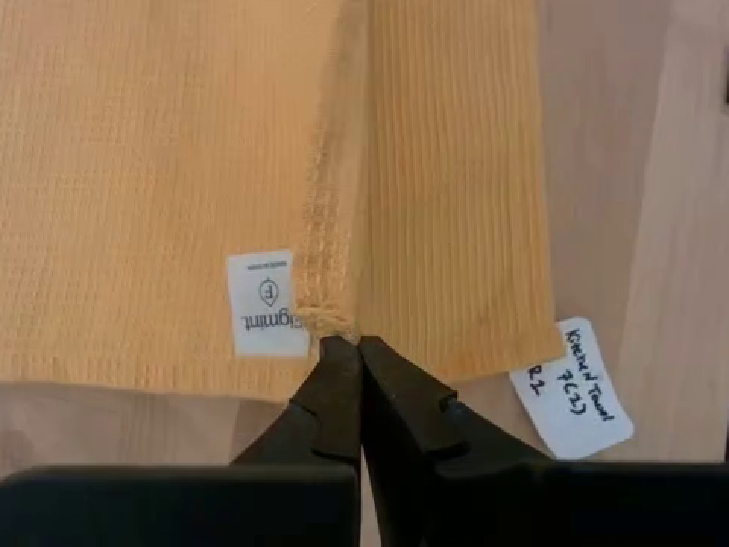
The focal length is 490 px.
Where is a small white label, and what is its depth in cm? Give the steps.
Pixel: (564, 388)
Opposite edges: (528, 410), (607, 374)
Size in pixels = sqrt((607 - 528)^2 + (410 - 374)^2) = 87 px
True size ≈ 3.4 cm
Distance = focal length * true size / size in pixels = 490 * 3.4 / 87 = 19.1 cm
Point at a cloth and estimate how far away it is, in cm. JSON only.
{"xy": [161, 135], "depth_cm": 20.7}
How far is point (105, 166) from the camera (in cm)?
20.7
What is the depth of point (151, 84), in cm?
20.9
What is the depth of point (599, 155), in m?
0.202
